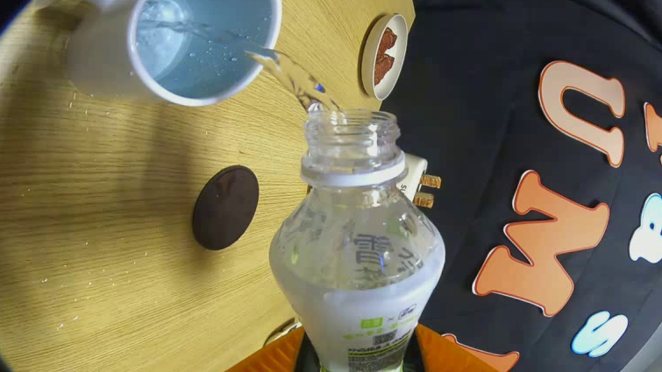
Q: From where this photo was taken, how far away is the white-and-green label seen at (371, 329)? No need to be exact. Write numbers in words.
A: Eight centimetres.
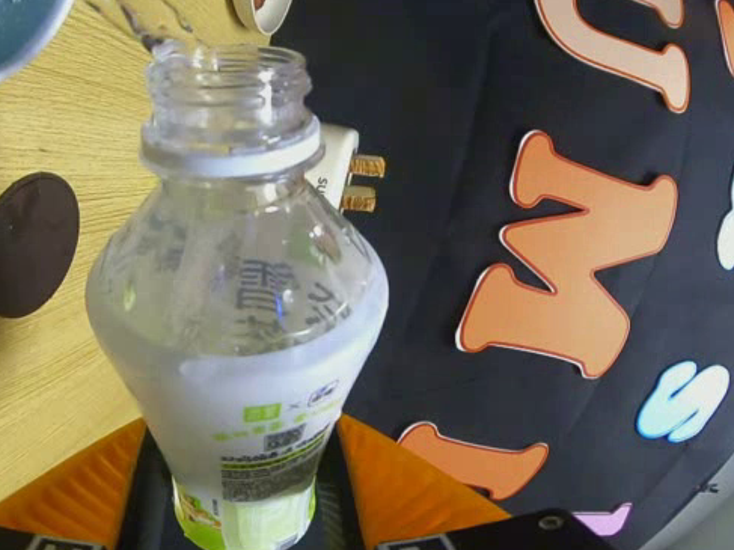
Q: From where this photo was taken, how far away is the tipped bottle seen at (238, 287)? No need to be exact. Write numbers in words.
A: Eight centimetres.
